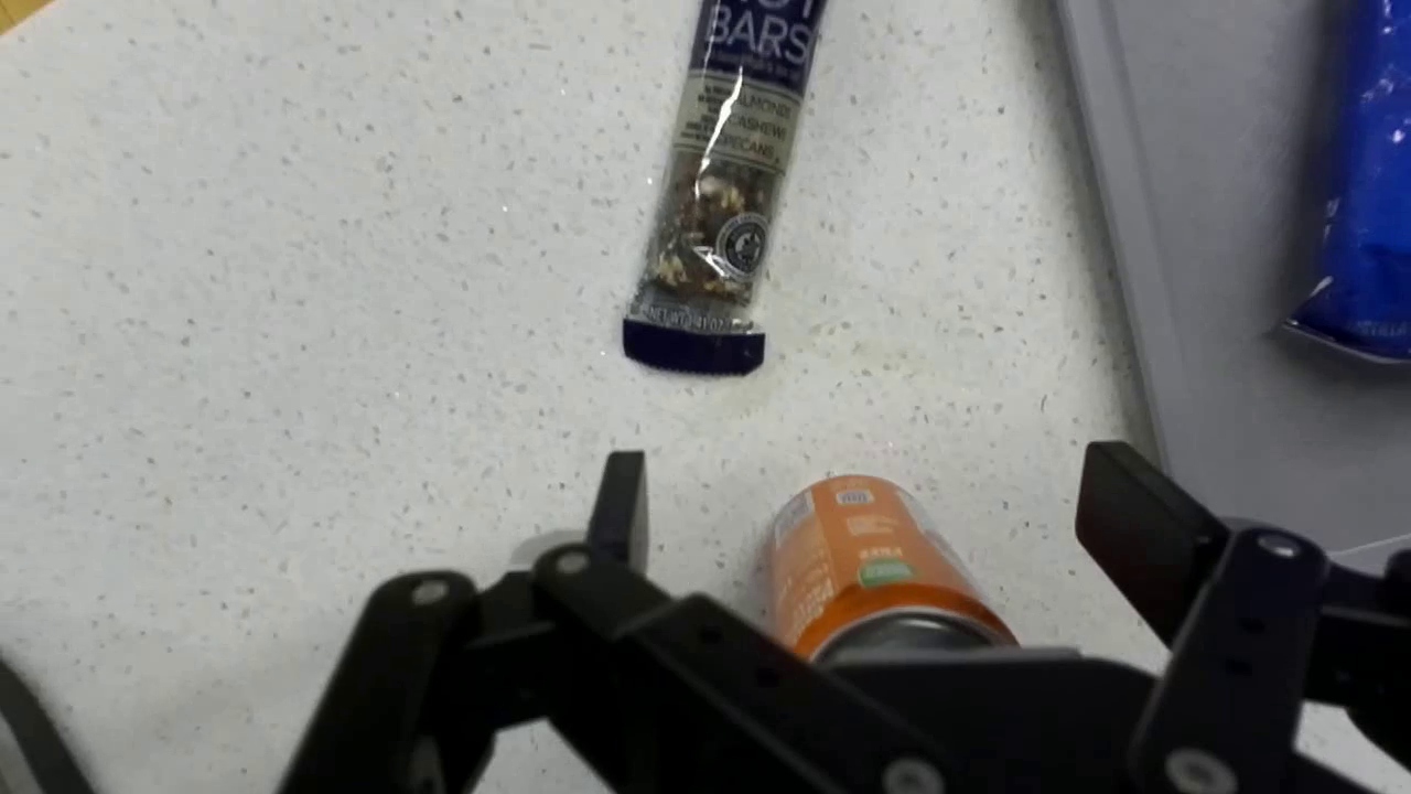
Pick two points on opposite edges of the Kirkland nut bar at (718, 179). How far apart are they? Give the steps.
Physical size ≈ 3.5 cm
Edges: (667, 170), (780, 190)
Size in the image = √((780 − 667)² + (190 − 170)²) = 115 px
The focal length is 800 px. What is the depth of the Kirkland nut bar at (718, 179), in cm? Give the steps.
Distance = focal length × physical size / size in the image = 800 × 3.5 / 115 = 24.3 cm
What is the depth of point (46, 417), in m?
0.277
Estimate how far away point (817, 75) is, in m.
0.250
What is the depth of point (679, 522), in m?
0.273
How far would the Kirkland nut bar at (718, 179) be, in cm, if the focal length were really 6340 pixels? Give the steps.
Distance = focal length × physical size / size in the image = 6340 × 3.5 / 115 = 193.0 cm
